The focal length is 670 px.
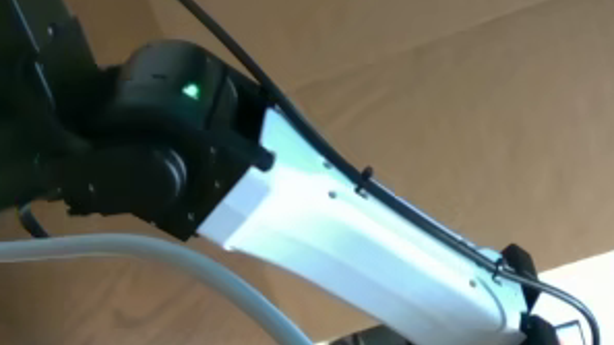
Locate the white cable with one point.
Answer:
(160,248)

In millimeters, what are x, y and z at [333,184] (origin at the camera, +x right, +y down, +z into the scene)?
(14, 6, 321)

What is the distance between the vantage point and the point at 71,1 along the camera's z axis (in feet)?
2.702

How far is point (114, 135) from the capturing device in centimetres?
28.4

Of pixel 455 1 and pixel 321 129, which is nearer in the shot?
pixel 455 1

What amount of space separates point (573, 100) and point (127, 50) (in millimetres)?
634

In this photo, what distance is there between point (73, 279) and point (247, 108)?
1.351ft

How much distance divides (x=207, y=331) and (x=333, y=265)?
23.19 inches

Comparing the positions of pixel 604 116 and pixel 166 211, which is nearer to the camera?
pixel 166 211

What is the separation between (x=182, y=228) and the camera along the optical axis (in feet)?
0.981

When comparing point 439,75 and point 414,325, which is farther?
point 439,75

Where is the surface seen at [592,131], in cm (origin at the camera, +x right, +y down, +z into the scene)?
(43.3, -6.3, 97.2)

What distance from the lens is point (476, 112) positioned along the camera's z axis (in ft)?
3.258

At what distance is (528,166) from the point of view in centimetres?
100.4

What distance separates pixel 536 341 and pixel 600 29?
0.725 m

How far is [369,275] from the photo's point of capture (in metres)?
0.325

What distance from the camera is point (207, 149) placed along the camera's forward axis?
0.283 metres

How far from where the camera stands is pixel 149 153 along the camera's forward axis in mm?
274
